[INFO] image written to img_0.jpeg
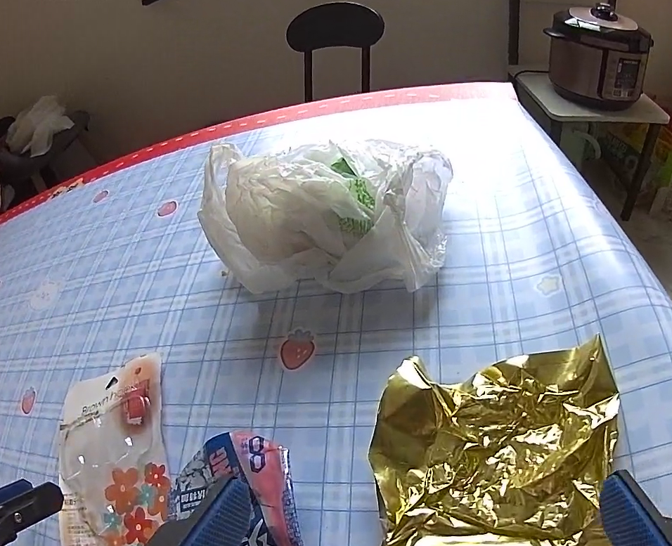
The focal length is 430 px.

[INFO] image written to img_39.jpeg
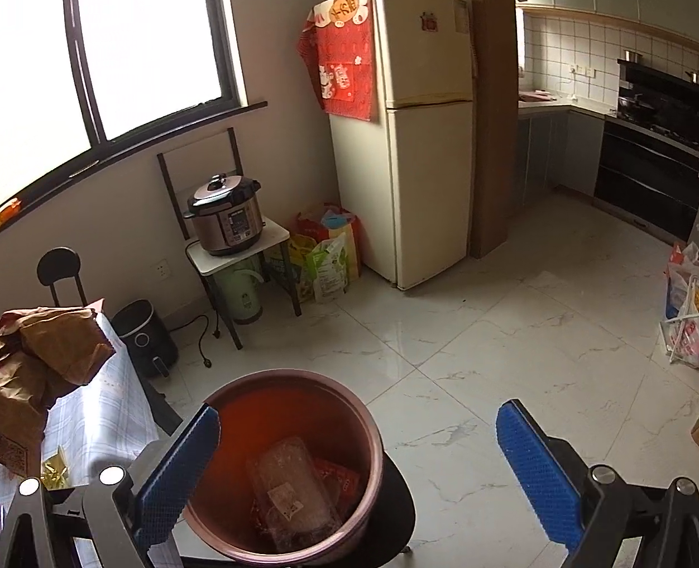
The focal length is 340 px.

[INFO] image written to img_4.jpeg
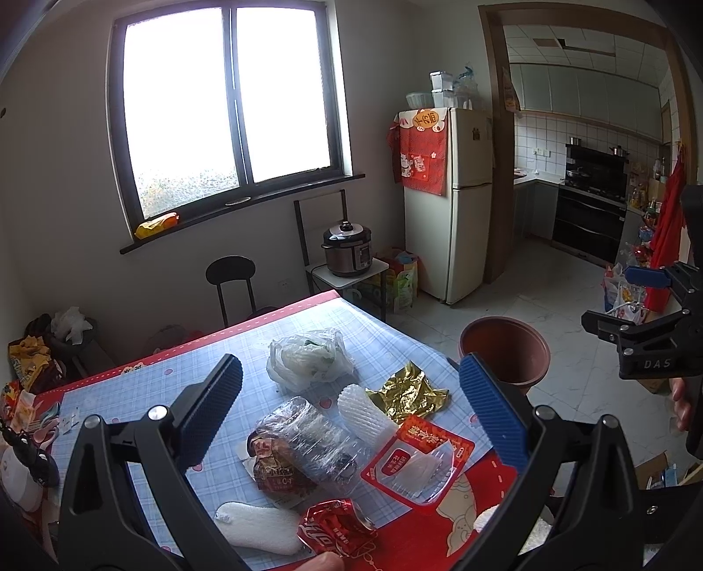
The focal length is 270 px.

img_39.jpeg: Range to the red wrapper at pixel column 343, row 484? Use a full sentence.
The red wrapper at pixel column 343, row 484 lies at roughly 0.460 metres from the camera.
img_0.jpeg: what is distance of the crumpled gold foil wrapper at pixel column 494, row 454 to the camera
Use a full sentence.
Looking through the camera, the crumpled gold foil wrapper at pixel column 494, row 454 is about 0.197 metres away.
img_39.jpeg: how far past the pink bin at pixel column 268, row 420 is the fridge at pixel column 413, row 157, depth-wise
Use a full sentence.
The additional distance from the camera to the fridge at pixel column 413, row 157, beyond the pink bin at pixel column 268, row 420, is 0.821 metres.
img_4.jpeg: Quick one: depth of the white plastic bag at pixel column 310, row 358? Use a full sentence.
The distance between the lens and the white plastic bag at pixel column 310, row 358 is 0.522 metres.
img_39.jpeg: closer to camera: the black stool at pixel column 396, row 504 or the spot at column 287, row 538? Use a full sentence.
When the black stool at pixel column 396, row 504 and the spot at column 287, row 538 are compared by distance to the camera, the closer is the spot at column 287, row 538.
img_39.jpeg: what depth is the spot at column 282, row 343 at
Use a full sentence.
From the lens, the spot at column 282, row 343 is about 1.479 metres away.
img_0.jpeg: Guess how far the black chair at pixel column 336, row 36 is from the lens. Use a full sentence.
From where the picture was taken, the black chair at pixel column 336, row 36 is about 0.898 metres away.
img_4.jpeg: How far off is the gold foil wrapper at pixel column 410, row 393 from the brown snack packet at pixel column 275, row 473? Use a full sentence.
The real-world distance between the brown snack packet at pixel column 275, row 473 and the gold foil wrapper at pixel column 410, row 393 is approximately 0.290 metres.
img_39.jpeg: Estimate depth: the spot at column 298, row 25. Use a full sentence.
The spot at column 298, row 25 sits 1.299 metres from the camera.
